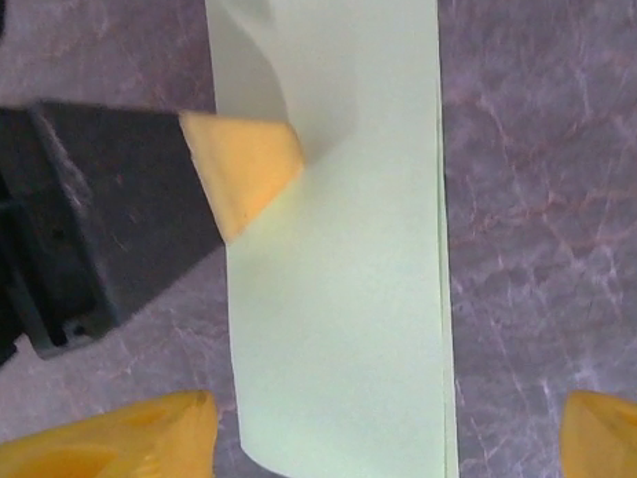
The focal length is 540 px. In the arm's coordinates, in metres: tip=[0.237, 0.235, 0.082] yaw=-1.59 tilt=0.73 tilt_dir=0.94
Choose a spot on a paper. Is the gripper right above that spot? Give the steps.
Paper: at (322, 4)
Going straight down, the gripper lands at: (533, 330)
Gap right in the image ~ -0.073 m
Gap up in the image ~ 0.100 m
Image right, in the arm's axes = (cos(yaw), sin(yaw)) = (cos(-1.59), sin(-1.59)) = (-0.019, -1.000)
Image up, in the arm's axes = (-sin(yaw), cos(yaw)) = (1.000, -0.019)
Move = gap right * image right + gap up * image up = -0.073 * (-0.019, -1.000) + 0.100 * (1.000, -0.019) = (0.101, 0.071) m
Target = tip + move = (0.237, 0.235) + (0.101, 0.071) = (0.338, 0.306) m
Length of the move = sqrt(0.101**2 + 0.071**2) = 0.123 m
Lined up (within 0.02 m)? 0.123 >= 0.02, so no
